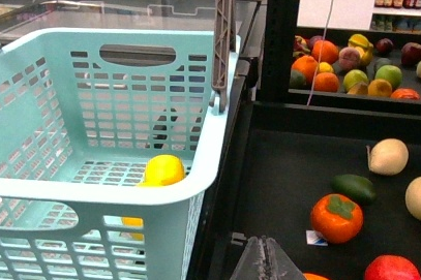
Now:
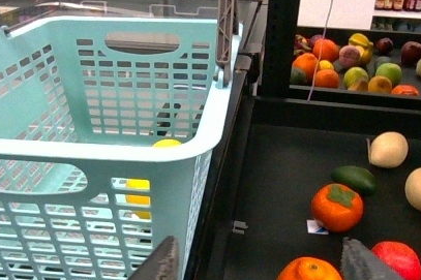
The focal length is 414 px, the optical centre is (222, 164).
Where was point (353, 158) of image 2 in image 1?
[353, 165]
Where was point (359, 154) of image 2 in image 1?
[359, 160]
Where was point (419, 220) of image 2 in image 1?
[419, 230]
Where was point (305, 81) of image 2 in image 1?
[305, 84]
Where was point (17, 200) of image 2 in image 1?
[6, 235]
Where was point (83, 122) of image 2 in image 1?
[78, 135]
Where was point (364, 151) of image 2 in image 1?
[364, 157]
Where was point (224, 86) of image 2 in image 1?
[221, 112]
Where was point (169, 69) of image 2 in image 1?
[165, 82]
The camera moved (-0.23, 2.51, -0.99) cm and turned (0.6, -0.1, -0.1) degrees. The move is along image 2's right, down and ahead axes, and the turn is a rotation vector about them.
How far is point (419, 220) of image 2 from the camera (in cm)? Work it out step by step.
In image 1: (419, 230)
Lens distortion: small
With the camera's turn undone = (419, 230) rotated by (-0.6, 0.1, 0.1) degrees = (420, 235)
Disparity in y = 235 - 220 = 15 px
Pixels from centre = 235 - 164 = 71 px
Depth = (focal length * move down - pixels from centre * move ahead) / disparity = (414 * 2.51 - 71 * (-0.99)) / 15 = (1039.14 - (-70.29)) / 15 = 1109.43 / 15 = 74.0 cm
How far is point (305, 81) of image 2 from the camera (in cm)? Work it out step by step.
In image 1: (305, 84)
Lens distortion: small
With the camera's turn undone = (305, 84) rotated by (-0.6, 0.1, 0.1) degrees = (306, 89)
Disparity in y = 89 - 81 = 8 px, too small to triangulate
Depth ≈ 124.6 cm
